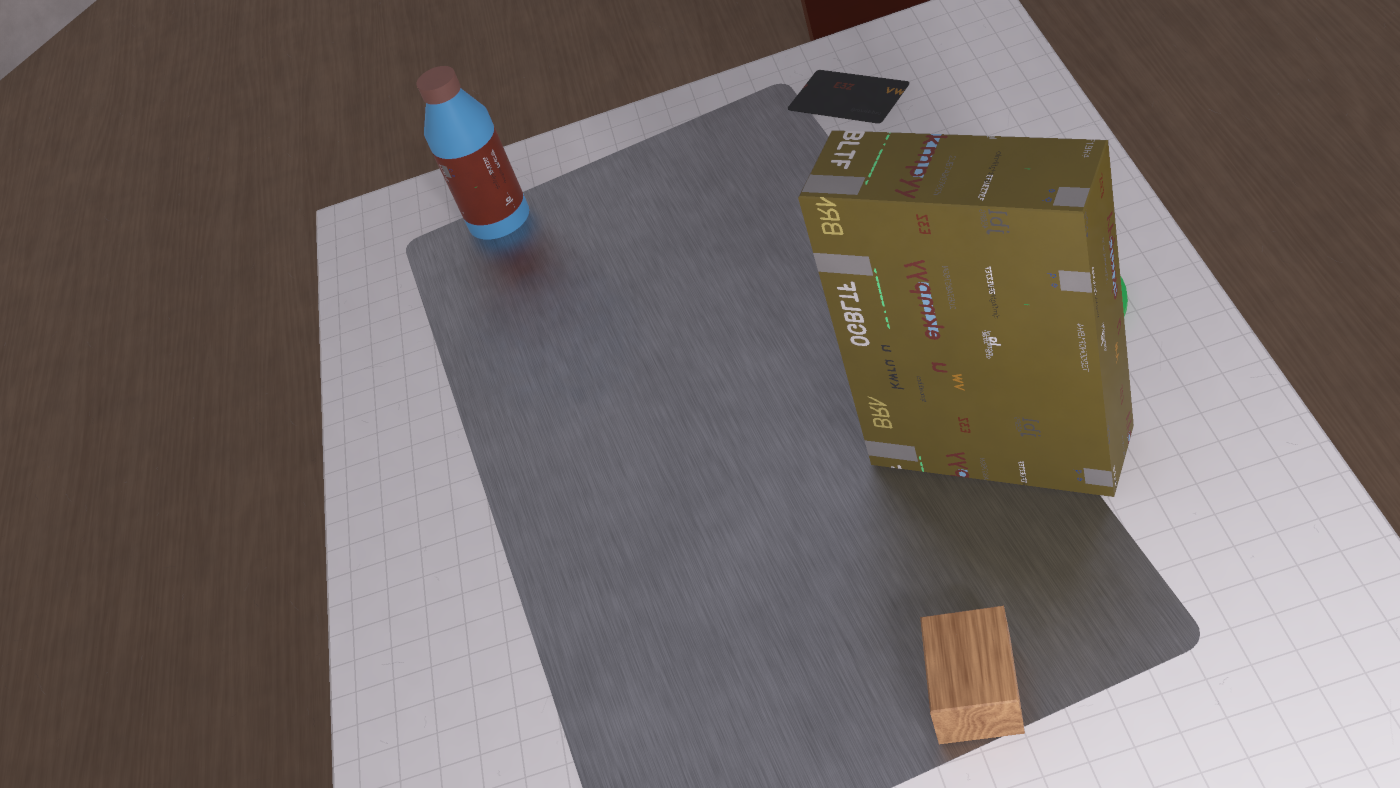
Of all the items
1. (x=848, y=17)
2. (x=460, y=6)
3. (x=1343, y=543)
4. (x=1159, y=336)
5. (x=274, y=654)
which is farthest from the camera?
(x=460, y=6)

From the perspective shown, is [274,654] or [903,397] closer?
[903,397]

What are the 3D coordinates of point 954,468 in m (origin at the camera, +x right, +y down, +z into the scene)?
(0.155, 0.045, 0.946)

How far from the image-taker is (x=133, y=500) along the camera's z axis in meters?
2.107

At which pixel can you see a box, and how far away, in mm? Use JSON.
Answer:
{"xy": [977, 303], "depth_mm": 832}

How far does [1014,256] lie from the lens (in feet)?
2.614

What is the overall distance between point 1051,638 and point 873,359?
0.185m

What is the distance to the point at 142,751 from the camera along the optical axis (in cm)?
180.0

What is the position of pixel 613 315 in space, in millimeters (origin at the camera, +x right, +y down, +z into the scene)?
(-63, -57, 1138)

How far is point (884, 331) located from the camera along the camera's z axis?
0.877 meters

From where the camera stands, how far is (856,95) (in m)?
1.245

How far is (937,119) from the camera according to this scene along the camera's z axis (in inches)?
47.20

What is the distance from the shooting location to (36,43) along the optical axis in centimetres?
312.6

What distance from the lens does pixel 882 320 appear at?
2.856 feet

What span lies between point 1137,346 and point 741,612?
306 millimetres

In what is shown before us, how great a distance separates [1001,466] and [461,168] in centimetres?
49.5

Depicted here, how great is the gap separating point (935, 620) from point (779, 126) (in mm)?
527

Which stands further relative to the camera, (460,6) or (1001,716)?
(460,6)

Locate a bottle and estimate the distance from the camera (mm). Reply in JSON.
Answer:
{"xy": [471, 156], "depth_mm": 1183}
